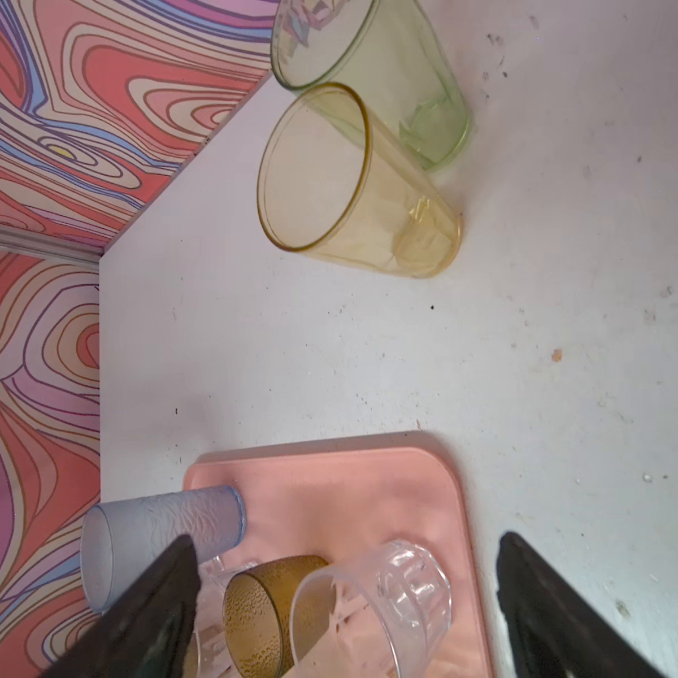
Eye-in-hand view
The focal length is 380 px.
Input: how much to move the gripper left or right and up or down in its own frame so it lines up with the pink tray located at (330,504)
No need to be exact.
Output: left: 1 cm; down: 20 cm
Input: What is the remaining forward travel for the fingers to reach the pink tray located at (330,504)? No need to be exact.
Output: 19 cm
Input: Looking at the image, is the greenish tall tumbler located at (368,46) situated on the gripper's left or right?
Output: right
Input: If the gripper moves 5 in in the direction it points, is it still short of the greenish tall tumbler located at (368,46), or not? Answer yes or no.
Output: yes
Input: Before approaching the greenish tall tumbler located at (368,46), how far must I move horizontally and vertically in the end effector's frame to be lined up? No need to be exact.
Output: right: 2 cm; up: 12 cm
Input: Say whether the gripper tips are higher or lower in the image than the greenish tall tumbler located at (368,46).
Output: lower
